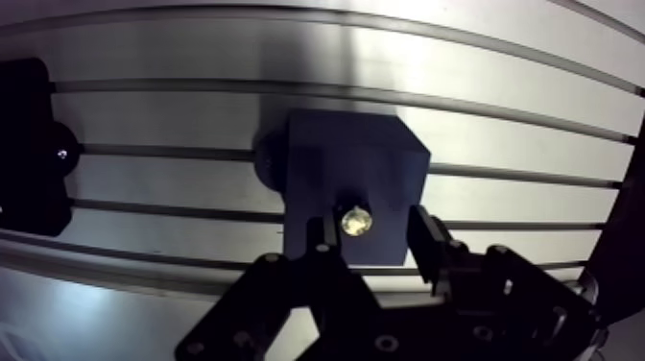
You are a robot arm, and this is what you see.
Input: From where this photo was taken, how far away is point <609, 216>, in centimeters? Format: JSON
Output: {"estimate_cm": 31.2}
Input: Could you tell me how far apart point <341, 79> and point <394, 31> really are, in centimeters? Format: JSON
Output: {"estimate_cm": 4.8}
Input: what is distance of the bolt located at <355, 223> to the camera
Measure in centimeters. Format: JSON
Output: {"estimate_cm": 18.8}
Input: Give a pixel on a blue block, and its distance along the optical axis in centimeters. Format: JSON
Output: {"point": [355, 154], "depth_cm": 18.3}
